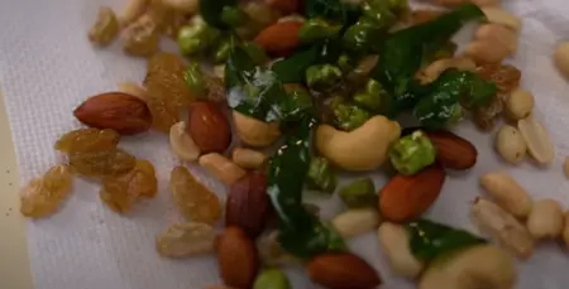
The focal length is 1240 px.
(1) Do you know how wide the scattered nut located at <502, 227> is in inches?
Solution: around 0.3 inches
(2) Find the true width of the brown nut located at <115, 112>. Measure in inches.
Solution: around 0.4 inches
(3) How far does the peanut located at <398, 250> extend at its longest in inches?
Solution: around 0.7 inches
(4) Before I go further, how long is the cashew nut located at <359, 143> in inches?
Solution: around 1.0 inches
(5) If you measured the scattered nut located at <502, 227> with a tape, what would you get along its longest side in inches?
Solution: around 0.9 inches
